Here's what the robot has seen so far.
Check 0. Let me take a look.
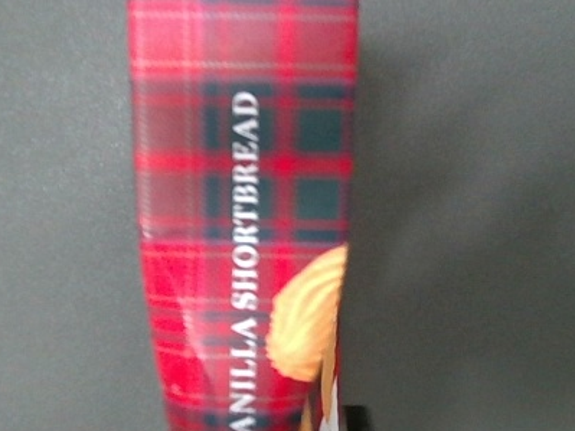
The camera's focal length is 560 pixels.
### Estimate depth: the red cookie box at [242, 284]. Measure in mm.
~103 mm

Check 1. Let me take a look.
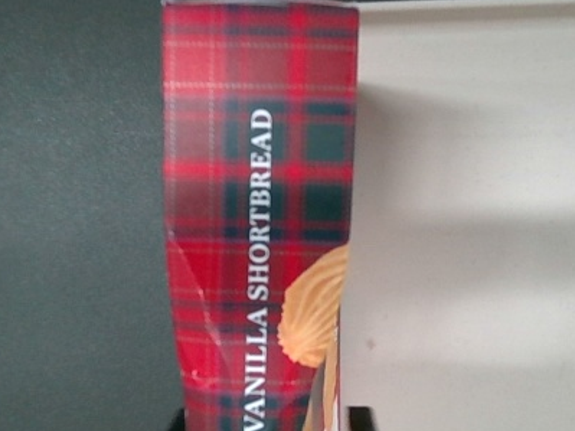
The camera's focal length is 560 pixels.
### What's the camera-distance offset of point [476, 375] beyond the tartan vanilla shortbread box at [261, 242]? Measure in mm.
~105 mm

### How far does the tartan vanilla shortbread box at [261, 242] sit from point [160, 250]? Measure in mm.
~116 mm

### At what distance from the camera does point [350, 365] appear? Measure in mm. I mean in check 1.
~222 mm

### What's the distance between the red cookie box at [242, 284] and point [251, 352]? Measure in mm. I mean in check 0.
~13 mm

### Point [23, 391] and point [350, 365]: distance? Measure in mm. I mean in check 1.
~134 mm

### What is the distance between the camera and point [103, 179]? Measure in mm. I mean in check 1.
~221 mm

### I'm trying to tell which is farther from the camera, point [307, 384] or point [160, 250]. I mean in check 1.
Point [160, 250]

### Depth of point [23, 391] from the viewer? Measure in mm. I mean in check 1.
~228 mm

